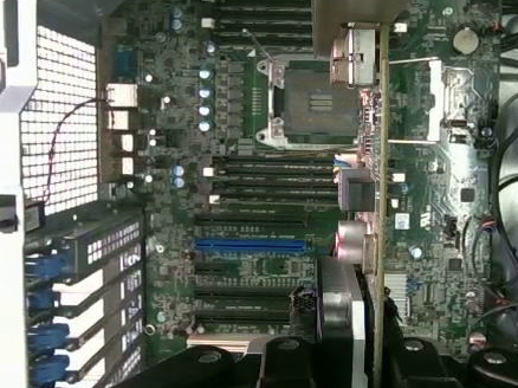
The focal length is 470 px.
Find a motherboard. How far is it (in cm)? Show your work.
Location: (245, 128)
Endpoints: (124, 174), (485, 168)
Size in the image = √((485 - 124)² + (174 - 168)²) = 361 px
Actual size ≈ 28.6 cm
Depth = focal length · actual size / size in the image = 470 · 28.6 / 361 = 37.2 cm
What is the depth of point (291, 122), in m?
0.371
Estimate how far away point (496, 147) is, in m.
0.366
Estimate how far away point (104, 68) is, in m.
0.344
